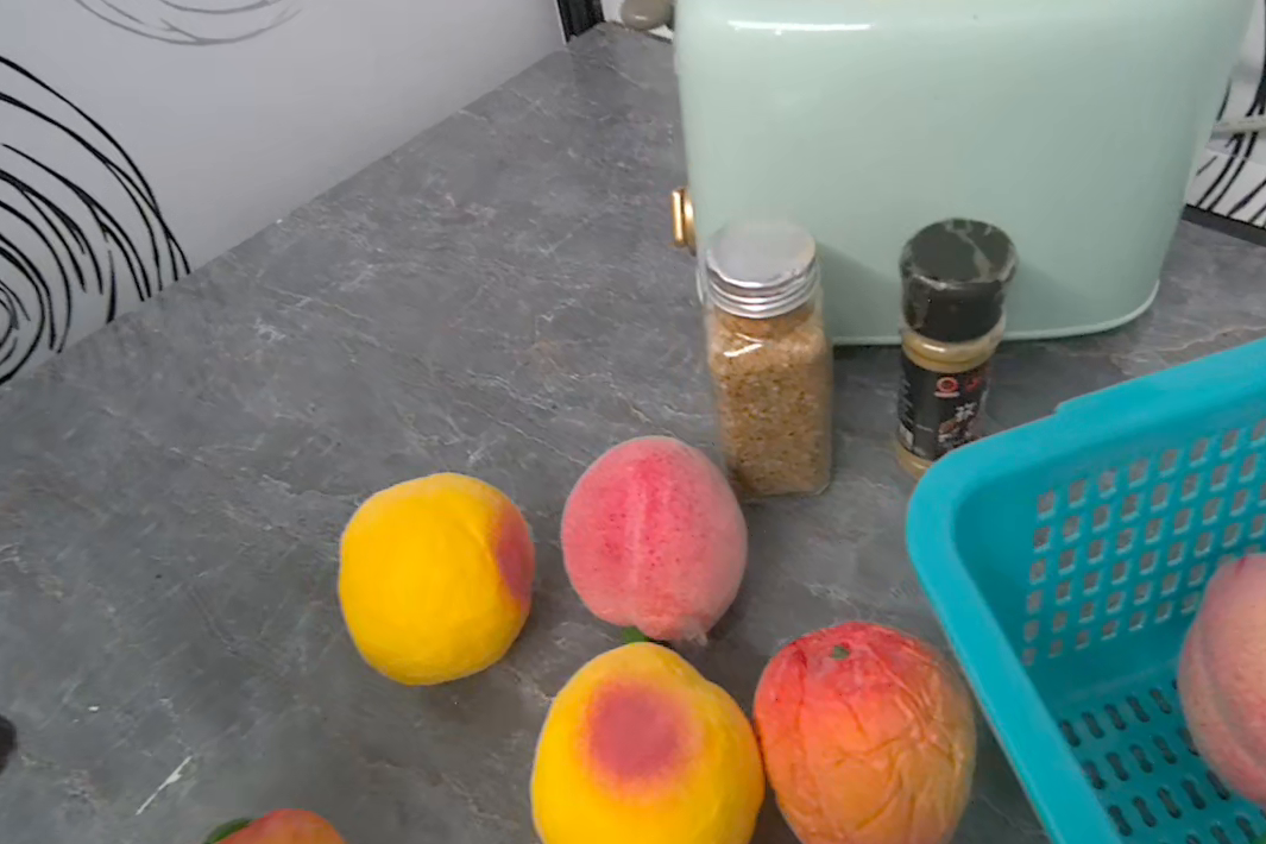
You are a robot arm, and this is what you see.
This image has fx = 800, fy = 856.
Prompt: To grasp the jar seen at column 762, row 269, what opening width is needed? In mm, please.
Response: 48 mm

Prompt: distance from camera to the jar seen at column 762, row 269? In mm, please.
Response: 289 mm

Prompt: Along whichever side is longest, how long is the jar seen at column 762, row 269? In mm, please.
Response: 115 mm

